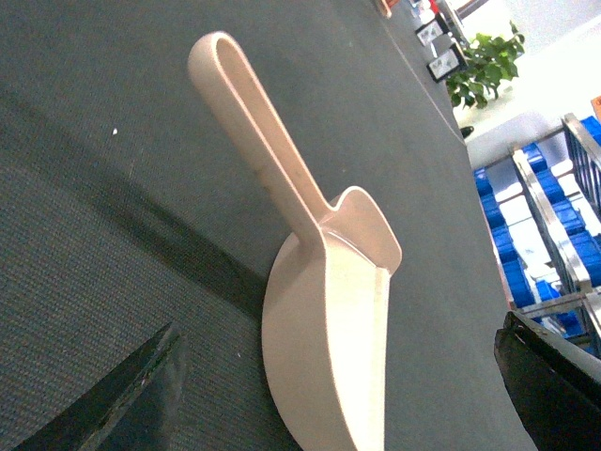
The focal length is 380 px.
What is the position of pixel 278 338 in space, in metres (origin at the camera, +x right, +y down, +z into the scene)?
(-0.018, 0.063, 0.227)

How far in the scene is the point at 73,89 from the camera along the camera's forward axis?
0.213m

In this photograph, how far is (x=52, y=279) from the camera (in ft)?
0.557

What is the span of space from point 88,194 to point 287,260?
12.0 cm

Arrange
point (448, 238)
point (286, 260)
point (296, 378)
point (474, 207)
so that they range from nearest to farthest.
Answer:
1. point (296, 378)
2. point (286, 260)
3. point (448, 238)
4. point (474, 207)

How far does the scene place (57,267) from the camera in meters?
0.174

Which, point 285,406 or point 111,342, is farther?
point 285,406

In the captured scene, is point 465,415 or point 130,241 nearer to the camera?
point 130,241

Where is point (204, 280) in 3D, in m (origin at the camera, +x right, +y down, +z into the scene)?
(-0.065, 0.029, 0.236)

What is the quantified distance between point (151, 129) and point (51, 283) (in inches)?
4.75

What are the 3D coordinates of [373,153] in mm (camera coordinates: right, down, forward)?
(100, -126, 588)

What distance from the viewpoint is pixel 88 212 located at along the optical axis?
19.4 cm

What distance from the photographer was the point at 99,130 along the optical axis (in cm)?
21.6

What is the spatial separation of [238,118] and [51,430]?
0.134m

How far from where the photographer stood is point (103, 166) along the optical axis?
21.0cm

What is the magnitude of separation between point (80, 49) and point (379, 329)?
1.072 feet

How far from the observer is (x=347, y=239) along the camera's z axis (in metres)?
0.377

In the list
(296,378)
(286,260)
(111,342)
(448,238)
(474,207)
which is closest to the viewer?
(111,342)

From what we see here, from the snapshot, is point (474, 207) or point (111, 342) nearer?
point (111, 342)

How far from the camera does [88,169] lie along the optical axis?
0.665 ft

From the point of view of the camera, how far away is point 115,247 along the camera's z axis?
7.82 inches

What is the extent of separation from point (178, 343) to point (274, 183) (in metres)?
0.110

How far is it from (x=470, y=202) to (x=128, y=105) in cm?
105.9
